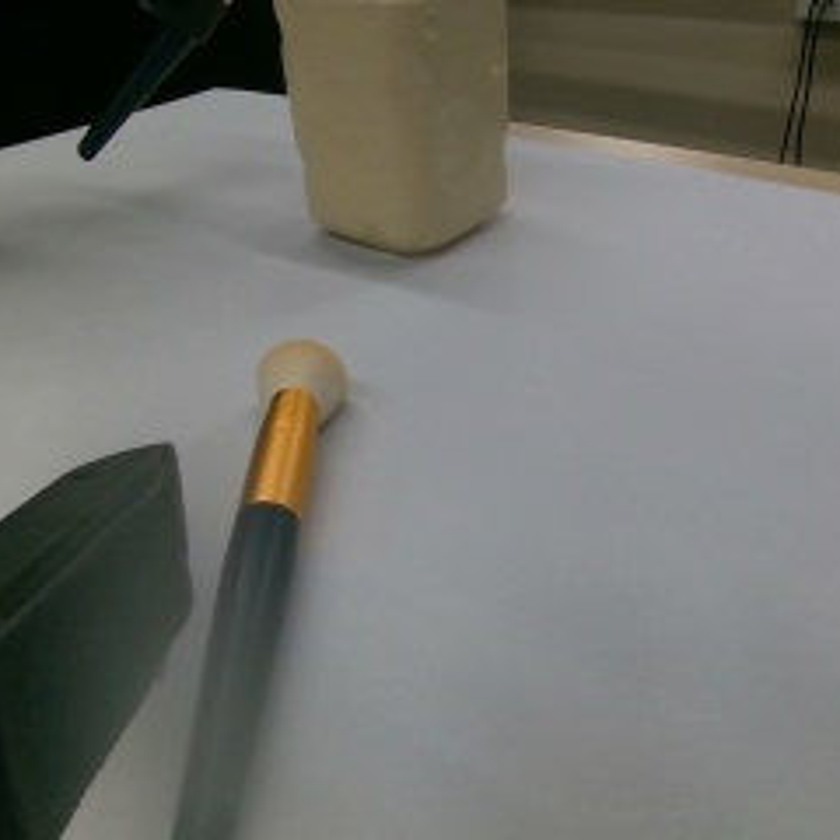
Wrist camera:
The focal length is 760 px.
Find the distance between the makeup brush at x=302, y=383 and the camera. 235 millimeters from the camera.
